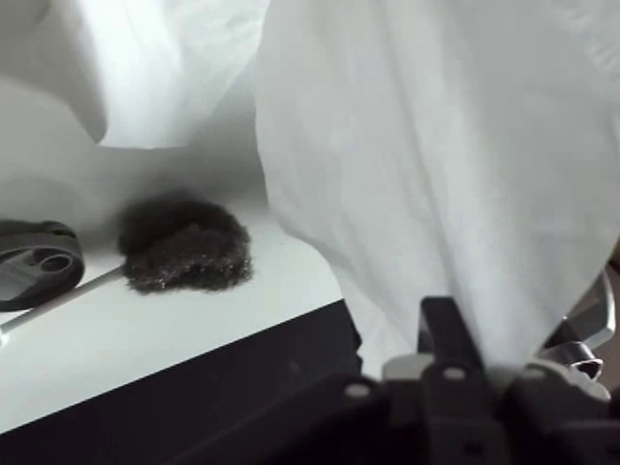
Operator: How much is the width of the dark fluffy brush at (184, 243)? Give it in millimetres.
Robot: 93 mm, roughly.
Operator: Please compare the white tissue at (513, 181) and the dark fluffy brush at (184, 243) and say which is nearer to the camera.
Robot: The white tissue is nearer.
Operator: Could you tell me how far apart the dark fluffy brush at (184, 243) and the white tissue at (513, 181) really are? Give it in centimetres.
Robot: Approximately 37.9 cm.
